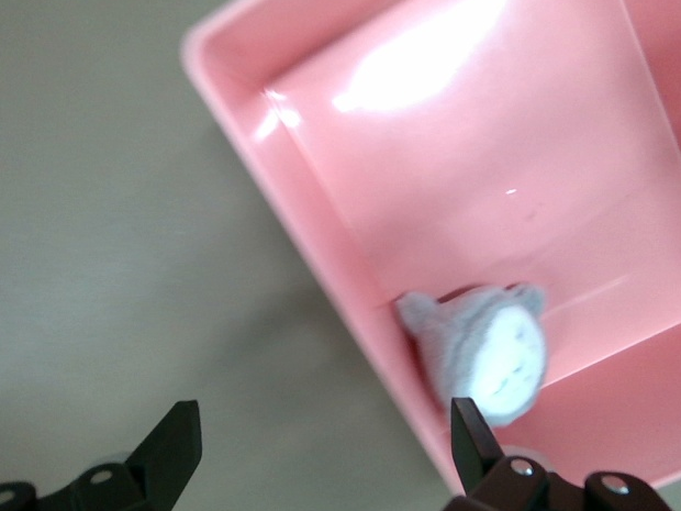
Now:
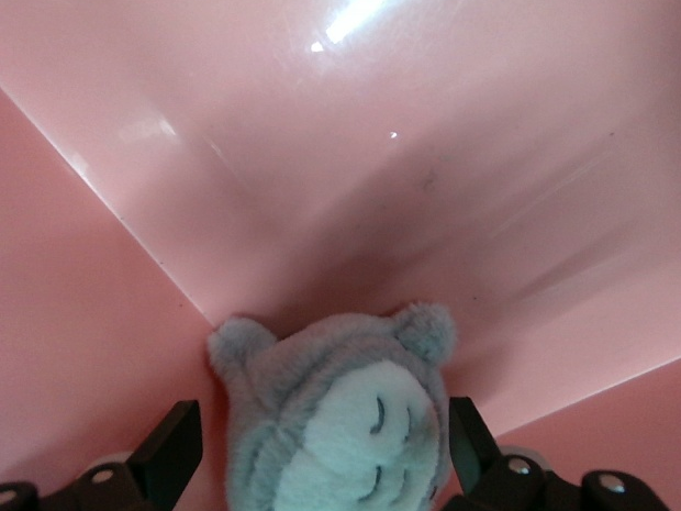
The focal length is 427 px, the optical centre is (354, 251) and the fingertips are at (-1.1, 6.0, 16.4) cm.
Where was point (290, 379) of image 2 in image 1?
[471, 313]
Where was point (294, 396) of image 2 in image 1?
[476, 319]
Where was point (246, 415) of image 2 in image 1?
[446, 332]
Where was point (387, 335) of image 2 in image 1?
[512, 296]
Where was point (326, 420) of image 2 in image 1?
[497, 330]
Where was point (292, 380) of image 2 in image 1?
[472, 313]
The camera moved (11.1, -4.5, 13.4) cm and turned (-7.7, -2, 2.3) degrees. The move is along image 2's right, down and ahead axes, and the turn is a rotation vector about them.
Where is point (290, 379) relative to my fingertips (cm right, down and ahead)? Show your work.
Match in image 1: (471, 313)
Lens distortion: small
With the camera's turn undone = (471, 313) rotated by (7.7, 2, -2.3) degrees = (487, 251)
Parallax in x = 487 - 290 = 197 px
Pixels from centre = 487 - 354 = 133 px
Depth = (focal length * move right - pixels from centre * move ahead) / parallax = (427 * 11.1 - 133 * 13.4) / 197 = (4739.7 - 1782.2) / 197 = 2957.5 / 197 = 15.0 cm
Right of the camera = (x - centre x) * depth / focal length = (290 - 354) * 15.0 / 427 = -2.2 cm
Down from the camera = (y - centre y) * depth / focal length = (379 - 251) * 15.0 / 427 = 4.5 cm
From the fingertips = (right, down, depth) - fingertips = (-2.2, 4.5, 15.0) - (-1.1, 6.0, 16.4) = (-1.1, -1.5, -1.4) cm
Would closing now pinch that exact spot? maybe
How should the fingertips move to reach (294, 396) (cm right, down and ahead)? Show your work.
Match in image 1: (476, 319)
Lens distortion: small
With the camera's turn undone = (476, 319) rotated by (7.7, 2, -2.3) degrees = (492, 256)
Parallax in x = 492 - 294 = 198 px
Pixels from centre = 492 - 354 = 138 px
Depth = (focal length * move right - pixels from centre * move ahead) / parallax = (427 * 11.1 - 138 * 13.4) / 198 = (4739.7 - 1849.2) / 198 = 2890.5 / 198 = 14.6 cm
Right of the camera = (x - centre x) * depth / focal length = (294 - 354) * 14.6 / 427 = -2.1 cm
Down from the camera = (y - centre y) * depth / focal length = (396 - 251) * 14.6 / 427 = 5.0 cm
From the fingertips = (right, down, depth) - fingertips = (-2.1, 5.0, 14.6) - (-1.1, 6.0, 16.4) = (-1.0, -1.0, -1.8) cm
Would closing now pinch that exact spot? maybe
